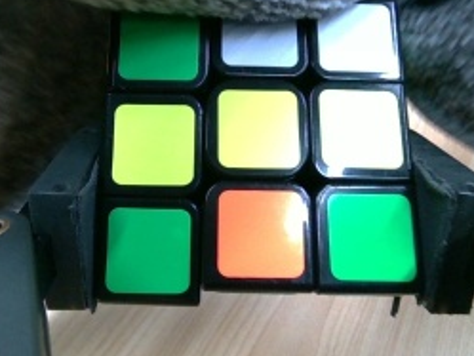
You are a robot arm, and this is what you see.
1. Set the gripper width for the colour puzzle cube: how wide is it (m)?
roughly 0.062 m
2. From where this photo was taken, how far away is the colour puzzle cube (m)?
Looks like 0.082 m.
